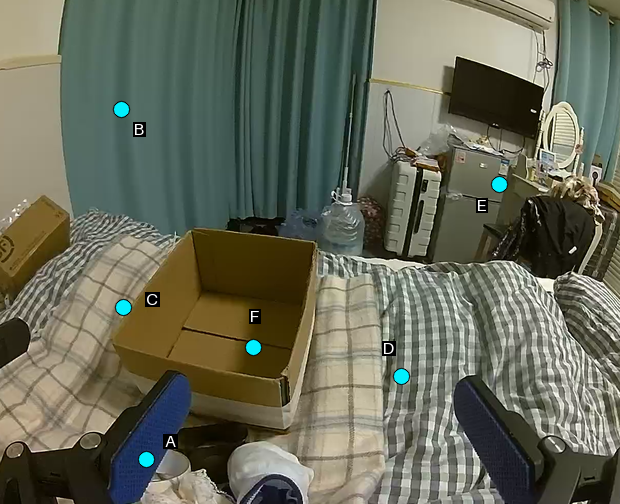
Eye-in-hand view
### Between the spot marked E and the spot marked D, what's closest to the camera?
the spot marked D

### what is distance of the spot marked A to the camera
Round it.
6 centimetres

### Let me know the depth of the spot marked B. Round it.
95 centimetres

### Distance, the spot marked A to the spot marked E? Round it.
214 centimetres

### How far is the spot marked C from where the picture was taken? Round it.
42 centimetres

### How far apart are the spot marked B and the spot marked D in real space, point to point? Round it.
123 centimetres

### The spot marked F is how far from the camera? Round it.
40 centimetres

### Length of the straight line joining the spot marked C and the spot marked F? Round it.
22 centimetres

